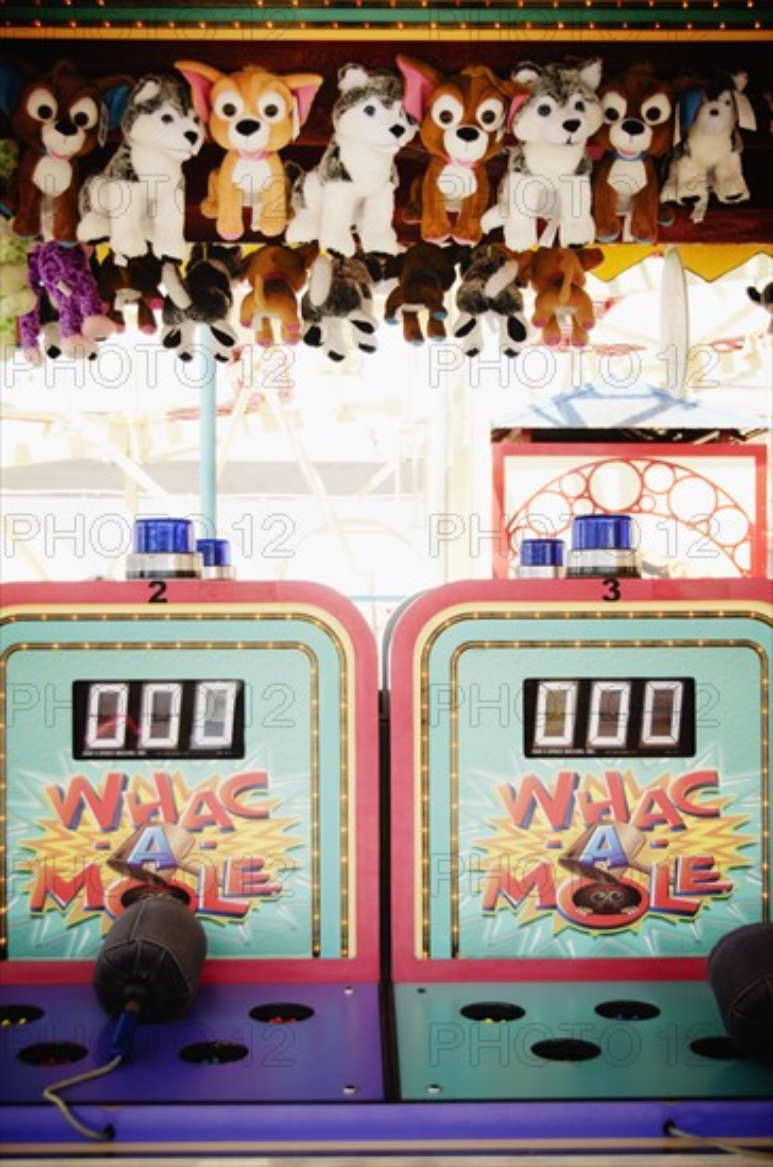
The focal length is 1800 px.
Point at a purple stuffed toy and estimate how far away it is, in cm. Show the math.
Pixel: (66, 302)
Edges: (56, 242), (71, 355)
Span in pixels = √((71 − 56)² + (355 − 242)²) = 114 px
True span ≈ 21.3 cm
Depth = focal length × true span ÷ span in pixels = 1800 × 21.3 ÷ 114 = 336.3 cm
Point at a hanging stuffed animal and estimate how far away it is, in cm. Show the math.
Pixel: (355, 168)
Edges: (334, 251), (383, 71)
Span in pixels = √((383 − 334)² + (251 − 71)²) = 187 px
True span ≈ 31.9 cm
Depth = focal length × true span ÷ span in pixels = 1800 × 31.9 ÷ 187 = 307.1 cm
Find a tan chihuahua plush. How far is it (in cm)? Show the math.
Pixel: (455, 145)
Edges: (447, 240), (464, 68)
Span in pixels = √((464 − 447)² + (240 − 68)²) = 173 px
True span ≈ 29.1 cm
Depth = focal length × true span ÷ span in pixels = 1800 × 29.1 ÷ 173 = 302.8 cm
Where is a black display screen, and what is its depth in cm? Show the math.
Pixel: (608, 718)
Edges: (525, 718), (693, 716)
Span in pixels = √((693 − 525)² + (718 − 716)²) = 168 px
True span ≈ 25.5 cm
Depth = focal length × true span ÷ span in pixels = 1800 × 25.5 ÷ 168 = 273.2 cm
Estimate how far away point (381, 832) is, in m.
2.759
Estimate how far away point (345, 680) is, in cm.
270.7
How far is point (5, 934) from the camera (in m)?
2.700
